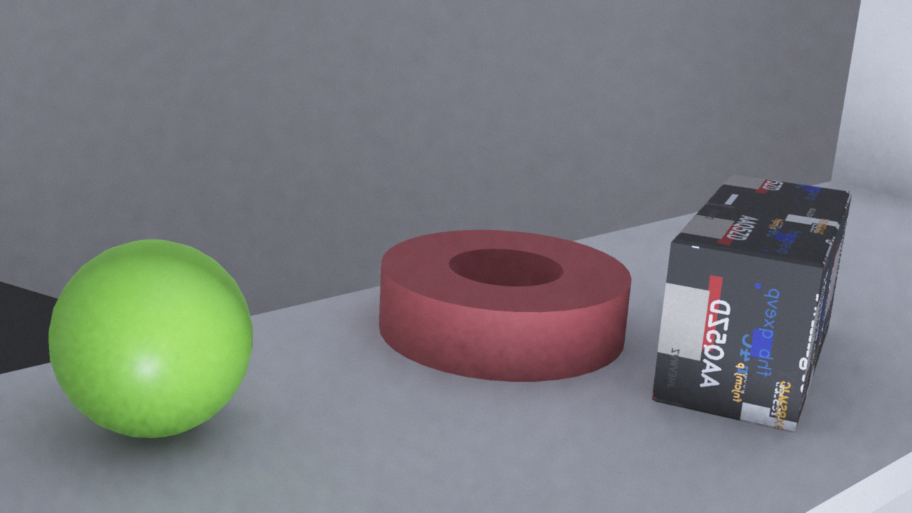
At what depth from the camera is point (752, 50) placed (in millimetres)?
2575

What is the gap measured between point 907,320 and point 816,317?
0.315ft

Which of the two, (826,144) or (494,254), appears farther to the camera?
(826,144)

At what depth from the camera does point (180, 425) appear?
23.3 cm

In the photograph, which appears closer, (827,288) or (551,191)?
(827,288)

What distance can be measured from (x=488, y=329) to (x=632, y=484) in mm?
59

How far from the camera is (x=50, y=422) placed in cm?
24.8

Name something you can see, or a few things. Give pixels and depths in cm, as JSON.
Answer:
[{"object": "box", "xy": [750, 301], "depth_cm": 25.8}]

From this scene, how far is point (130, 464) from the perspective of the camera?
0.763ft

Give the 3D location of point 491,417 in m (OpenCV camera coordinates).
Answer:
(0.008, 0.038, 0.262)

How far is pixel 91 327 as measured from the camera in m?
0.222

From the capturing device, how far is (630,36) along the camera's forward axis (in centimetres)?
270.8

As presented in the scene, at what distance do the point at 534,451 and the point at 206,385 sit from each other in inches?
2.89

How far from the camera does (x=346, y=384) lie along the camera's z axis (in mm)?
275

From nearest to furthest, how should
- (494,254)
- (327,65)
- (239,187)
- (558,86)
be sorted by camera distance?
(494,254) < (558,86) < (327,65) < (239,187)

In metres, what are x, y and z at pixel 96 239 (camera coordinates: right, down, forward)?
(-1.229, -0.057, 3.798)

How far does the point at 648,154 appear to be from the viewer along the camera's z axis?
9.061 ft

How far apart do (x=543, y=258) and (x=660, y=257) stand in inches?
3.21
